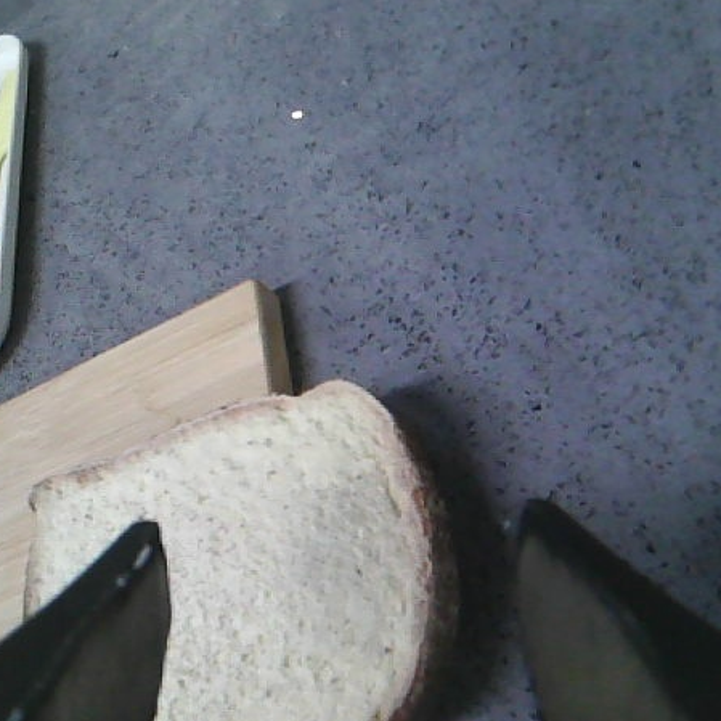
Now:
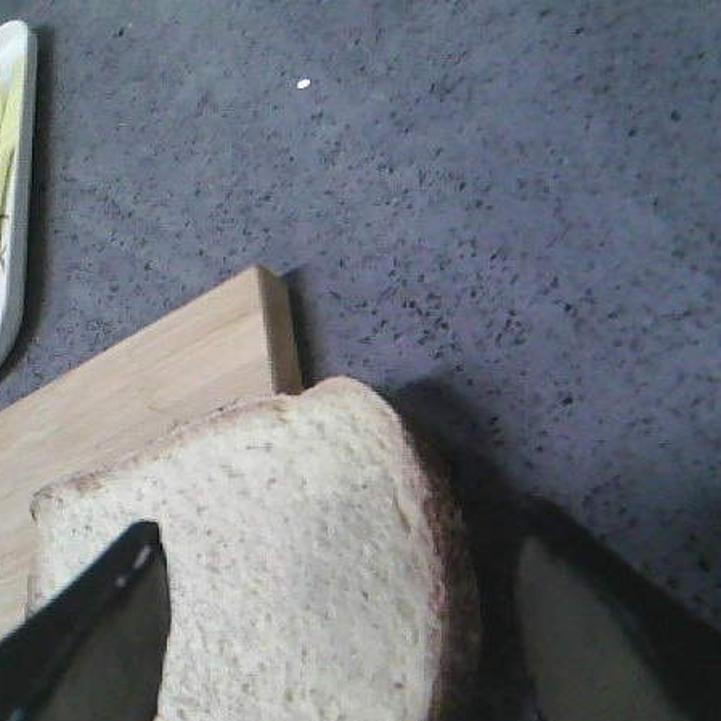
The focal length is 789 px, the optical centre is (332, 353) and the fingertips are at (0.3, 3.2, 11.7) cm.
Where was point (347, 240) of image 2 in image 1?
[337, 259]
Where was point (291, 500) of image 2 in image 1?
[290, 489]
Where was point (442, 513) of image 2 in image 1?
[429, 500]
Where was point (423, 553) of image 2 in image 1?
[412, 534]
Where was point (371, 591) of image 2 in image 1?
[364, 569]
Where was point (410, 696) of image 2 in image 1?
[398, 658]
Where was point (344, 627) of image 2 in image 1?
[338, 600]
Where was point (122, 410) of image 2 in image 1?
[118, 410]
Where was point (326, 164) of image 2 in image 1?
[318, 190]
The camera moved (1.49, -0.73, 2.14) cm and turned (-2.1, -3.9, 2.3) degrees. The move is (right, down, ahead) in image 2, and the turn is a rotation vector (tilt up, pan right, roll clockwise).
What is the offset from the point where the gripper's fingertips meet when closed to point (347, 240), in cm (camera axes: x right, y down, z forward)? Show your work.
In image 1: (337, 259)
Lens distortion: small
Without the rotation = (337, 259) rotated by (2.1, 3.9, -2.3) degrees = (387, 228)
Parallax in x = 387 - 347 = 40 px
Pixels from centre = 387 - 332 = 55 px
Depth = (focal length · move right - pixels from centre · move ahead) / parallax = (789 · 1.49 - 55 · 2.14) / 40 = (1175.61 - 117.7) / 40 = 1057.91 / 40 = 26.4 cm
Right of the camera = (x - centre x) · depth / focal length = (347 - 332) · 26.4 / 789 = 0.5 cm
Down from the camera = (y - centre y) · depth / focal length = (240 - 353) · 26.4 / 789 = -3.8 cm
From the fingertips = (right, down, depth) - fingertips = (0.5, -3.8, 26.4) - (0.3, 3.2, 11.7) = (0.2, -7.0, 14.7) cm
Would the fingertips close on that exact spot? no
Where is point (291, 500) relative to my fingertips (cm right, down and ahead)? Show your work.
In image 1: (290, 489)
Lens distortion: small
Without the rotation = (290, 489) rotated by (2.1, 3.9, -2.3) degrees = (349, 460)
Parallax in x = 349 - 291 = 58 px
Pixels from centre = 349 - 332 = 17 px
Depth = (focal length · move right - pixels from centre · move ahead) / parallax = (789 · 1.49 - 17 · 2.14) / 58 = (1175.61 - 36.38) / 58 = 1139.23 / 58 = 19.6 cm
Right of the camera = (x - centre x) · depth / focal length = (291 - 332) · 19.6 / 789 = -1.0 cm
Down from the camera = (y - centre y) · depth / focal length = (500 - 353) · 19.6 / 789 = 3.7 cm
From the fingertips = (right, down, depth) - fingertips = (-1.0, 3.7, 19.6) - (0.3, 3.2, 11.7) = (-1.3, 0.5, 7.9) cm
Would the fingertips close on that exact spot? no
